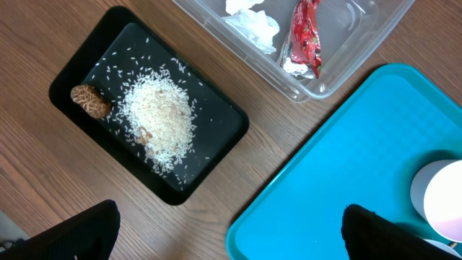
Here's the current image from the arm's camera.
### What lateral offset do the fingertips have to make up to be aligned with the teal tray @ (392,131)? Use a full sentence.
The side-to-side move that centers the gripper on the teal tray @ (392,131) is 256 mm right.

### How far must I push the gripper forward so the fingertips line up with the teal tray @ (392,131)? Use a full sentence.
The fingertips would draw level with the teal tray @ (392,131) after a forward move of 264 mm.

